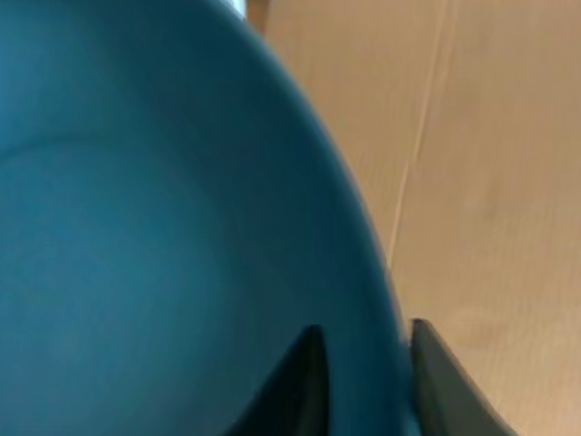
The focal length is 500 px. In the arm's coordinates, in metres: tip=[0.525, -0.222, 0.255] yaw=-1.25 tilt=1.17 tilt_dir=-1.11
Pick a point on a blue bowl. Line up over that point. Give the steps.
Blue bowl: at (123, 236)
Going straight down, the gripper lands at: (43, 274)
Offset right in the image ≈ 0.011 m
Offset up in the image ≈ 0.010 m
Image right, in the arm's axes = (cos(yaw), sin(yaw)) = (cos(-1.25), sin(-1.25)) = (0.315, -0.949)
Image up, in the arm's axes = (-sin(yaw), cos(yaw)) = (0.949, 0.315)
Move = offset right × image right + offset up × image up = 0.011 × (0.315, -0.949) + 0.010 × (0.949, 0.315) = (0.013, -0.007) m
Goal = tip + move = (0.525, -0.222) + (0.013, -0.007) = (0.538, -0.229) m
Length of the move = √(0.013² + (-0.007)²) = 0.015 m
Lined up to begin with (within 0.02 m)? 0.015 < 0.02, so yes
